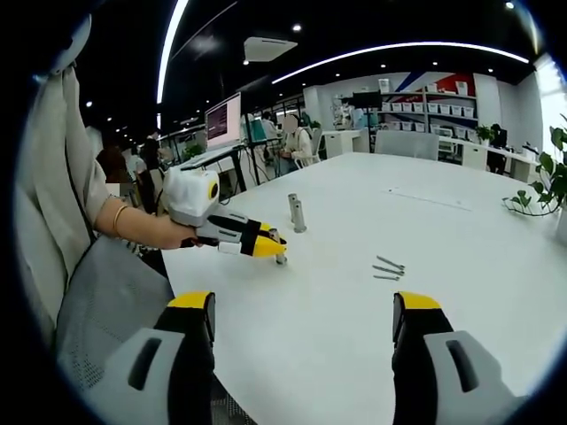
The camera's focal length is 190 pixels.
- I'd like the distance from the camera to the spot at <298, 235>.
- ~0.380 m
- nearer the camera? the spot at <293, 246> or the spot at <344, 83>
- the spot at <293, 246>
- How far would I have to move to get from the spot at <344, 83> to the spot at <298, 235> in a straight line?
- ~6.692 m
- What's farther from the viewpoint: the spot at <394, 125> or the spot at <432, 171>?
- the spot at <394, 125>
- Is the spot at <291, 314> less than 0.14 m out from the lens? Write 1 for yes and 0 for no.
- 0
